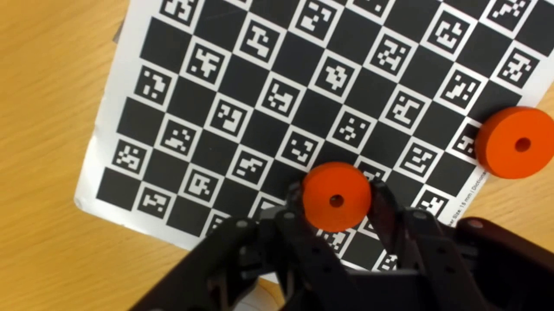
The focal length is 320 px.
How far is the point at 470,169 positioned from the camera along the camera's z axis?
17.0 centimetres

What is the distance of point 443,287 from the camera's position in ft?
0.262

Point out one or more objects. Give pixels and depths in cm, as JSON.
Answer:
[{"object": "orange-red block", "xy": [336, 187], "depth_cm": 15.9}, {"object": "black-and-white chequered board", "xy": [233, 118], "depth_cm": 16.1}]

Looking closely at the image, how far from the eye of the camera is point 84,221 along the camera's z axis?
201 mm

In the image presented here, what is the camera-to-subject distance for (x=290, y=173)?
17.0cm

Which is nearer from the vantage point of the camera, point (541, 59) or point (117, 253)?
point (541, 59)

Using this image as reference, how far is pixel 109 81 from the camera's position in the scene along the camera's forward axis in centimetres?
15.5

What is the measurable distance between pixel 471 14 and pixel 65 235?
261 millimetres

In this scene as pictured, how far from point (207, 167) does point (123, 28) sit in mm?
77

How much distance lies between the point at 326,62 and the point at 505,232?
10.2 cm

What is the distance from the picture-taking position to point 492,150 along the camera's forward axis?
156 millimetres

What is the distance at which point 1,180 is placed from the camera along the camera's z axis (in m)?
0.196

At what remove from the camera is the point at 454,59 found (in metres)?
0.153

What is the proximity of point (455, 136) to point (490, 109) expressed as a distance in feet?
0.067

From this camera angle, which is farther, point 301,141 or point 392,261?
point 392,261

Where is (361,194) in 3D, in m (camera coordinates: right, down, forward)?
(0.042, 0.019, 0.160)

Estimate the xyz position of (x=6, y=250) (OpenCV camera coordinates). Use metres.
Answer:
(-0.179, 0.062, 0.210)

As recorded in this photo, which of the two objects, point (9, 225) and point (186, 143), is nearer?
point (186, 143)
